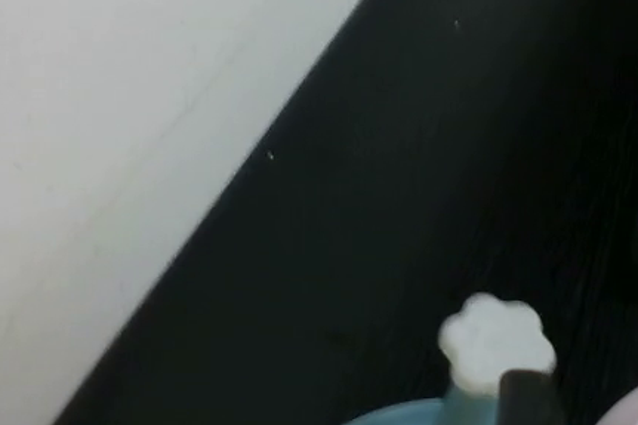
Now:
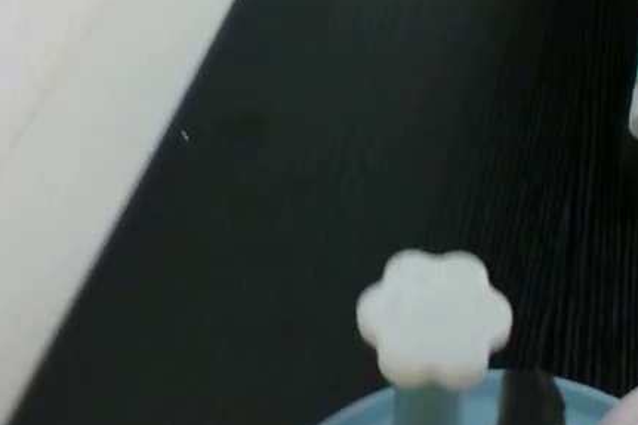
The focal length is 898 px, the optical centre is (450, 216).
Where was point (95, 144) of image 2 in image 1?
[210, 151]
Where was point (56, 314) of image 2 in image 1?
[147, 284]
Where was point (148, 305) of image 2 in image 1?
[221, 292]
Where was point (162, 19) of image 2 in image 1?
[280, 58]
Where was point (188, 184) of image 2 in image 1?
[268, 197]
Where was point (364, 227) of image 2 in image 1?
[409, 264]
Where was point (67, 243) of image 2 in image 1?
[170, 227]
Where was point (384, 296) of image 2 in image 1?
[465, 324]
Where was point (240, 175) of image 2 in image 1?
[312, 198]
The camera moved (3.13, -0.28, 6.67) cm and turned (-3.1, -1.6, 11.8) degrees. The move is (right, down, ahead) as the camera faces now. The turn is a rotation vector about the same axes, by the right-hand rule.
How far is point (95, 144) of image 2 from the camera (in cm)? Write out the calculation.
In image 1: (210, 151)
Lens distortion: small
Corrected for the turn = (210, 151) rotated by (3.1, 1.6, -11.8) degrees = (222, 151)
Disparity in x = 222 − 95 = 127 px
Pixels from centre = 222 − 450 = -228 px
Depth = (focal length × move right − pixels from centre × move ahead) / disparity = (898 × 3.13 − (-228) × 6.67) / 127 = (2810.74 − (-1520.76)) / 127 = 4331.5 / 127 = 34.1 cm
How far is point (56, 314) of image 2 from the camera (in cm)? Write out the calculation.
In image 1: (147, 284)
Lens distortion: small
Corrected for the turn = (147, 284) rotated by (3.1, 1.6, -11.8) degrees = (191, 292)
Disparity in x = 191 − 56 = 135 px
Pixels from centre = 191 − 450 = -259 px
Depth = (focal length × move right − pixels from centre × move ahead) / disparity = (898 × 3.13 − (-259) × 6.67) / 135 = (2810.74 − (-1727.53)) / 135 = 4538.27 / 135 = 33.6 cm
